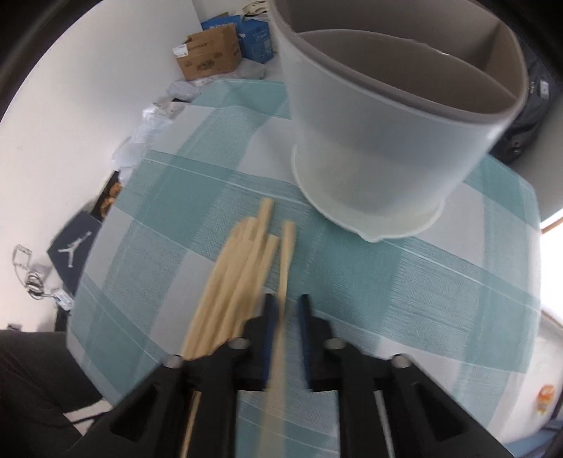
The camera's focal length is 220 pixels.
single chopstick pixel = (287, 254)
